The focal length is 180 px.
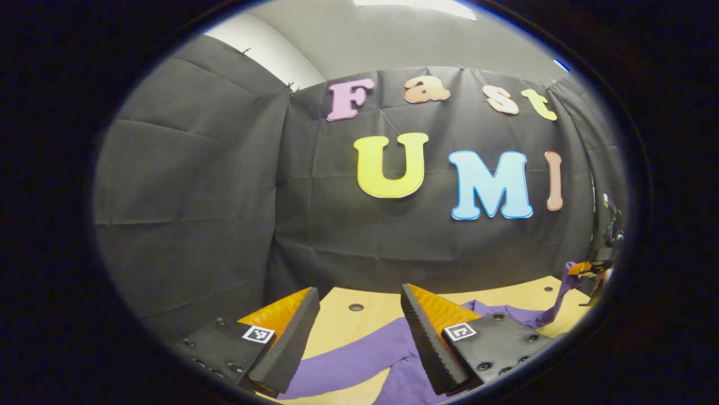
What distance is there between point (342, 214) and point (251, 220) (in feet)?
1.66

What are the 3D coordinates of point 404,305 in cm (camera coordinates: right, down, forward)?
(3.8, 9.5, 12.7)

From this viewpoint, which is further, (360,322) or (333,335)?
(360,322)

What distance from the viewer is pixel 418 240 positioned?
70.6cm

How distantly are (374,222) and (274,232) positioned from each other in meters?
0.61

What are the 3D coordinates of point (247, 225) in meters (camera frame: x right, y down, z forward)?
(-0.592, 0.116, 0.815)

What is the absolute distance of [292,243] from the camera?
92.9 centimetres

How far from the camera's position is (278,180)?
1.04 m

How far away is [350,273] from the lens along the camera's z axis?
2.595 feet

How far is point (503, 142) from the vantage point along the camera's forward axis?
60.4 cm

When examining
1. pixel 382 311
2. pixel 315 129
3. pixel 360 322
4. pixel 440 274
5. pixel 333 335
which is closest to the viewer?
pixel 333 335

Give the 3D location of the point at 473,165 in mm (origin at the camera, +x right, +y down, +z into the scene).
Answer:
(496, -198, 648)

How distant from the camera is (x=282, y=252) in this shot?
0.95 m

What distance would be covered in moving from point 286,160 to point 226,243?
0.68 metres

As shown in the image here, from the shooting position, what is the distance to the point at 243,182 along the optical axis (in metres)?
0.82

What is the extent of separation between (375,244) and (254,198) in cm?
70.8

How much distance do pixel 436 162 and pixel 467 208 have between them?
0.875ft

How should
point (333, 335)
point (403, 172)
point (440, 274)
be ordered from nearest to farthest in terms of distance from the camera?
1. point (333, 335)
2. point (440, 274)
3. point (403, 172)

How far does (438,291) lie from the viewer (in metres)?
0.65

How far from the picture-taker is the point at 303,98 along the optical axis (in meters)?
1.13

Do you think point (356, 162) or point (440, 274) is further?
point (356, 162)

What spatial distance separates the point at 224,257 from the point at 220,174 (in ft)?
1.51
